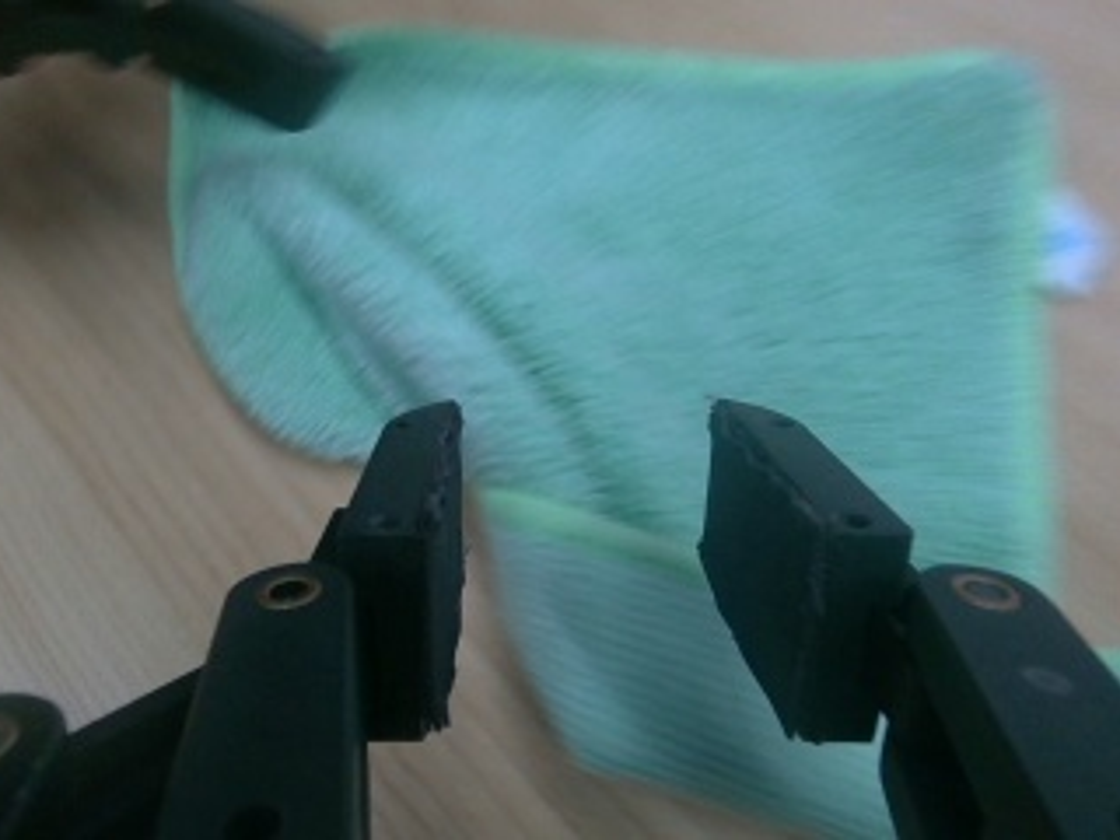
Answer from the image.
(1) what depth is the small white tag at
(in millimetres)
Solution: 194 millimetres
(2) Estimate the distance between the camera and the cloth. (in millimetres)
Solution: 205 millimetres
(3) From this photo, how wide is the small white tag in millimetres?
Solution: 15 millimetres
